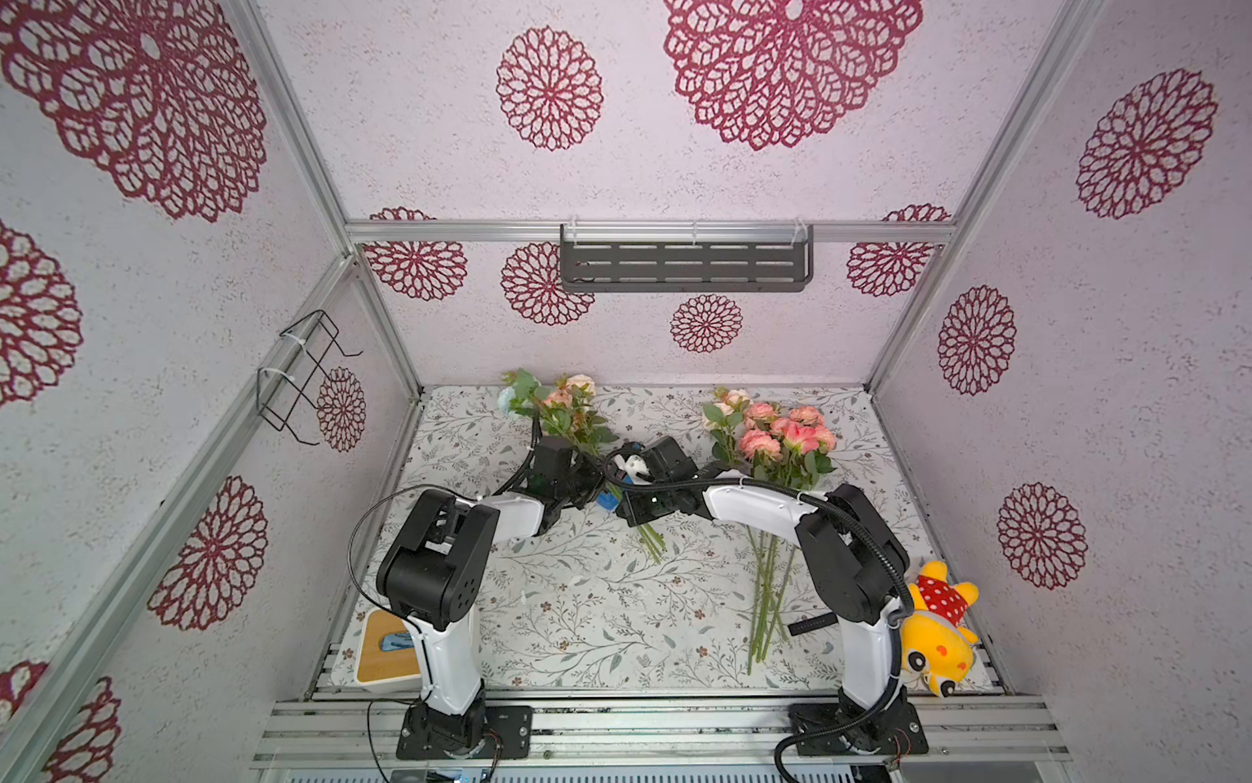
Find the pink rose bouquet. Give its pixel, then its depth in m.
(761, 436), 1.062 m
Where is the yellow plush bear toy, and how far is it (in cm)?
(941, 640), 78.1 cm
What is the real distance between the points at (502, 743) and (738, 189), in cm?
102.3
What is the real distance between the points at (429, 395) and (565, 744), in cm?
86.7
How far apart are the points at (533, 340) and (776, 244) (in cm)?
58.4
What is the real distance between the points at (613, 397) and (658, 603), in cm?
53.2
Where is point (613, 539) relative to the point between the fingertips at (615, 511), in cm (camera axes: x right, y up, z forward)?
-0.6, -6.0, 2.9
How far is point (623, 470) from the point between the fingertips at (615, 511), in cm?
10.2
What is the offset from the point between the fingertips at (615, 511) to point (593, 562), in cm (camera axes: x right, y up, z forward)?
-4.4, -9.7, -0.3
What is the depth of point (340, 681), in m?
0.81
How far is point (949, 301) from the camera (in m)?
1.01
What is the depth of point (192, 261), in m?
0.63
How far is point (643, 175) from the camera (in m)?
0.88
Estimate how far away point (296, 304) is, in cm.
83.7
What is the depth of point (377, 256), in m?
1.00
